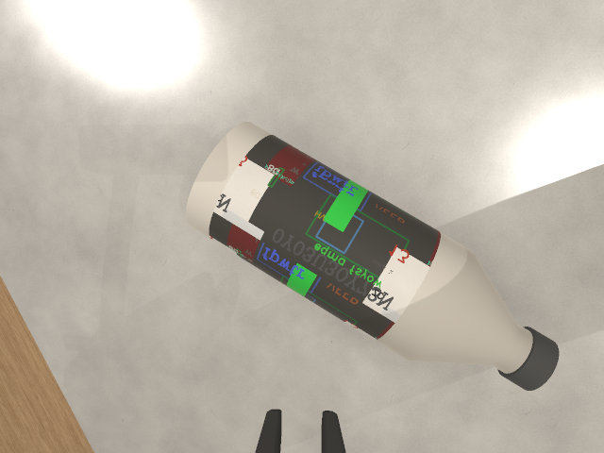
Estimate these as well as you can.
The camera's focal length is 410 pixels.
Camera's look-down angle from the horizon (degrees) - 75 degrees
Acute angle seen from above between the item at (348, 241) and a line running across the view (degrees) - 29 degrees
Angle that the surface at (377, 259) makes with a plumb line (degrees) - 71 degrees
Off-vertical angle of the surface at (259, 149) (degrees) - 39 degrees
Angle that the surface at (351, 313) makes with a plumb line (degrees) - 53 degrees
